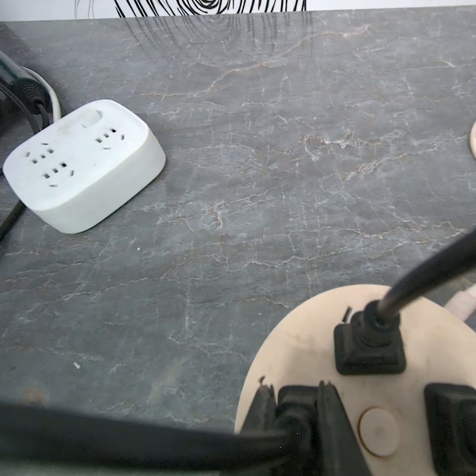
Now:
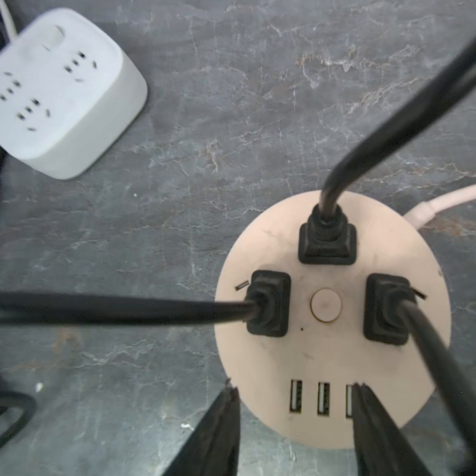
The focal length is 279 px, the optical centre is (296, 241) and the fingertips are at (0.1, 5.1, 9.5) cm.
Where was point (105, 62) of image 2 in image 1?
[132, 135]
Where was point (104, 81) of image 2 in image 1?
[128, 149]
